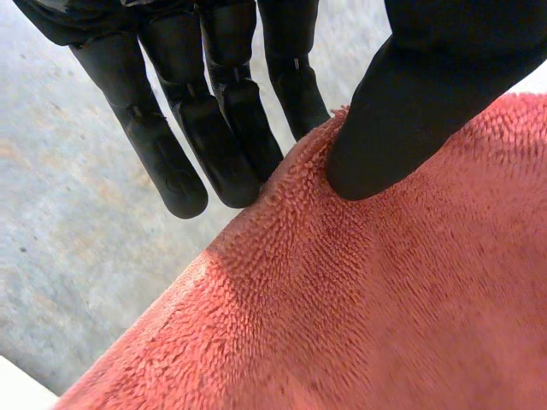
| pixel x=317, y=66 camera depth | 61 cm. |
| sensor-to-pixel x=67, y=118 distance | 52 cm. |
| Euclidean distance pixel x=31, y=63 to pixel x=70, y=156 | 16 cm. |
| pixel x=179, y=266 z distance from camera | 53 cm. |
| measured depth of pixel x=31, y=63 | 52 cm. |
